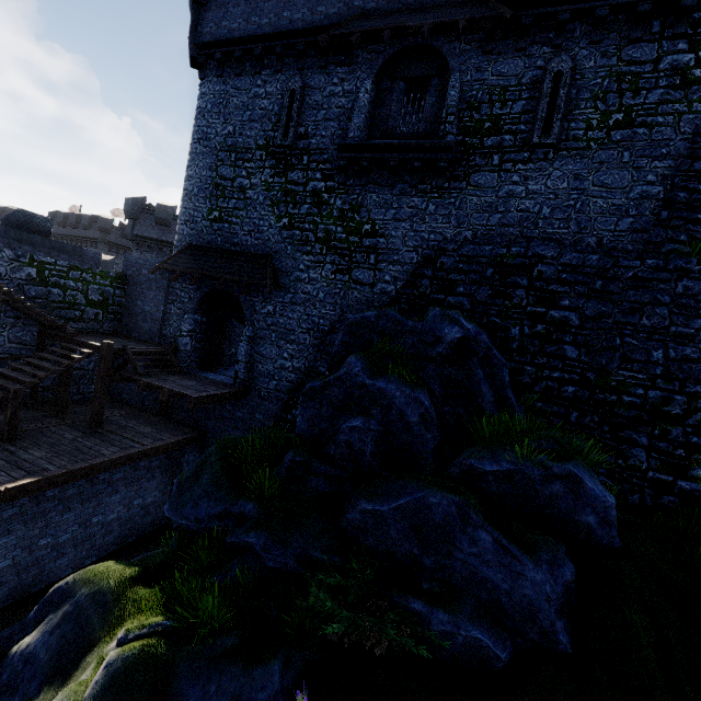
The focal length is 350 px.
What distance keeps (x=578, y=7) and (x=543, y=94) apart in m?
2.41

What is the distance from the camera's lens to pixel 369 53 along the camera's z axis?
42.1 ft

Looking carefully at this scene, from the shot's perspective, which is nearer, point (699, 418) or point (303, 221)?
point (699, 418)

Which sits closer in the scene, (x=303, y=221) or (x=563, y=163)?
(x=563, y=163)

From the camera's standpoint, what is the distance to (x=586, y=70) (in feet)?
34.3

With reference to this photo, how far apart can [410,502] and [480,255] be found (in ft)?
25.9

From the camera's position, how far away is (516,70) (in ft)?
36.5

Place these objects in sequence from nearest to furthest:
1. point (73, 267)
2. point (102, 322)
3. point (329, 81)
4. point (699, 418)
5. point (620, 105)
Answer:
1. point (699, 418)
2. point (620, 105)
3. point (329, 81)
4. point (73, 267)
5. point (102, 322)

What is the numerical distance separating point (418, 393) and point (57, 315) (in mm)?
15165

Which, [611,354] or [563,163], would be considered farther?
[563,163]

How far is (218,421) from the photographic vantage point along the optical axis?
14875 mm

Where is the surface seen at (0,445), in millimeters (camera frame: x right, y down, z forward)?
(-10679, 2891, 10695)

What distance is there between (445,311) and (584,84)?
8.19 meters

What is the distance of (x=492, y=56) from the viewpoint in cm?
1138

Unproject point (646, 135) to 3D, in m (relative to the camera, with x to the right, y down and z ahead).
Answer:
(8.40, -6.10, 9.94)

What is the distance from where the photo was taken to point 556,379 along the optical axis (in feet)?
32.2

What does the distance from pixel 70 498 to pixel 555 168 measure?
18.1 metres

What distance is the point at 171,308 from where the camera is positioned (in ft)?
52.5

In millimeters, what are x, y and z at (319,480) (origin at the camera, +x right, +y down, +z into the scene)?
(-776, 3226, 8711)

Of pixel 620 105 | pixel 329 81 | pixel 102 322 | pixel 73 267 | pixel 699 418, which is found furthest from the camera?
pixel 102 322

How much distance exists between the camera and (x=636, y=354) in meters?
9.41

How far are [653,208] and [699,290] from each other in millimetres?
2608

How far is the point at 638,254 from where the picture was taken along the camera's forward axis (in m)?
9.94
